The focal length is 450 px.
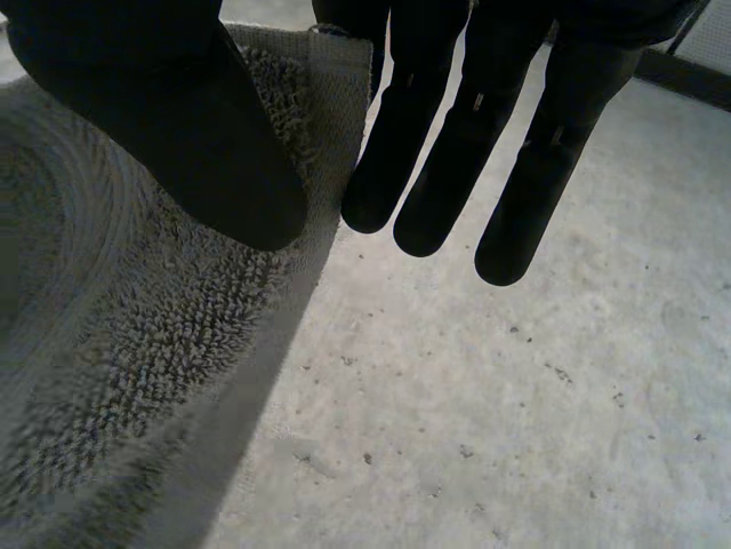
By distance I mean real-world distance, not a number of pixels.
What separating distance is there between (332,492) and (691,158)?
103.6 centimetres

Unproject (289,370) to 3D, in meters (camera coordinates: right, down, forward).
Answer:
(-0.083, 0.114, 0.518)

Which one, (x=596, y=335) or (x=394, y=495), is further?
(x=596, y=335)

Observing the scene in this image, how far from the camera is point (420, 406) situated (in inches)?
20.35

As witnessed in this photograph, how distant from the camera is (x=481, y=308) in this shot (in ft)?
2.029

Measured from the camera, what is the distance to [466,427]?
1.673ft

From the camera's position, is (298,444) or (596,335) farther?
(596,335)

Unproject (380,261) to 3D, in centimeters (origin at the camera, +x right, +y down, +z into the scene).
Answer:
(2.8, -1.3, 64.2)

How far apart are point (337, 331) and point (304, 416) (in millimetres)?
115

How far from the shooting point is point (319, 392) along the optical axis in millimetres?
507

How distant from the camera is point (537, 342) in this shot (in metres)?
0.598

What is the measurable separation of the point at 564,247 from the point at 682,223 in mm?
284

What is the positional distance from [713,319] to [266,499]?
0.691 metres

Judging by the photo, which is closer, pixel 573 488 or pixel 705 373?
pixel 573 488

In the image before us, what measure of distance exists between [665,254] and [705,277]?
6.8 centimetres

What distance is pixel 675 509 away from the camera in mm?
488

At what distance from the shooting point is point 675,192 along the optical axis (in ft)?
2.903

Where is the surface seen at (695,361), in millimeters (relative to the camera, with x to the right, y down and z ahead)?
(466, 127, 623)

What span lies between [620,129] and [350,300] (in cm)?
81.2

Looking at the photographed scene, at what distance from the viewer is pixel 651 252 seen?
75.8 centimetres

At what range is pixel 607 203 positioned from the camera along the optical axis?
0.825 m
